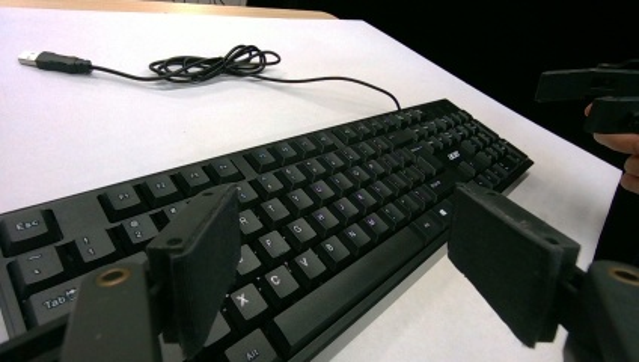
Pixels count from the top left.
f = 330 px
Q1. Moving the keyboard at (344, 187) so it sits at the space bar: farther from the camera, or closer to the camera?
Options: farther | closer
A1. closer

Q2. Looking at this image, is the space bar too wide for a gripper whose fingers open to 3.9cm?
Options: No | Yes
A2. No

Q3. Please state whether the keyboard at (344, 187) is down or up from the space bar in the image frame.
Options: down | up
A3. up

